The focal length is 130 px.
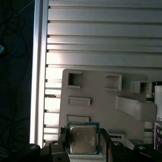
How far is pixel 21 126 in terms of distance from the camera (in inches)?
45.29

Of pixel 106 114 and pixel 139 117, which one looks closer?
pixel 139 117

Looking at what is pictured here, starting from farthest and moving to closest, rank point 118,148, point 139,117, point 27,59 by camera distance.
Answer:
1. point 27,59
2. point 139,117
3. point 118,148

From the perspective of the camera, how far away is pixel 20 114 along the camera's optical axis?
1151mm

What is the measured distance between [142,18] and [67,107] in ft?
1.002

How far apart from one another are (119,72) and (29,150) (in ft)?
0.983

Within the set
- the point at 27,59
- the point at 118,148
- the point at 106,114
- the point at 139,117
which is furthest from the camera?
the point at 27,59

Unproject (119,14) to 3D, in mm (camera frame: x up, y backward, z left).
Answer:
(177, -361, -103)

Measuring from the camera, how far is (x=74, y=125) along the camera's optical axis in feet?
0.484

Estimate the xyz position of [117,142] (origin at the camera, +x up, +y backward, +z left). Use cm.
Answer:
(-5.2, -11.3, -3.1)

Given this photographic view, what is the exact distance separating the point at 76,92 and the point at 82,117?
0.066 m

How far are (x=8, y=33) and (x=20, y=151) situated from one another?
133.2cm

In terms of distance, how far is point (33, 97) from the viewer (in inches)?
13.53

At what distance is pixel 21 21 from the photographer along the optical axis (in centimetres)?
118.7

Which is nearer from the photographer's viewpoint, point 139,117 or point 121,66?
point 139,117

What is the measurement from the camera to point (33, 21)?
1197mm

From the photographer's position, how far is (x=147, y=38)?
1.190ft

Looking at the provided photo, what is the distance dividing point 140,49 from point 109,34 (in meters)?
0.092

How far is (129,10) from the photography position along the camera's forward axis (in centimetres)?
36.2

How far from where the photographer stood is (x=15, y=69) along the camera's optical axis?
116.2 centimetres

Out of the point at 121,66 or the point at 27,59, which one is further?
the point at 27,59

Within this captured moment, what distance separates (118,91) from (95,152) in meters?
0.221

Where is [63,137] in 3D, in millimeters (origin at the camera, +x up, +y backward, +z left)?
(-55, -129, 17)
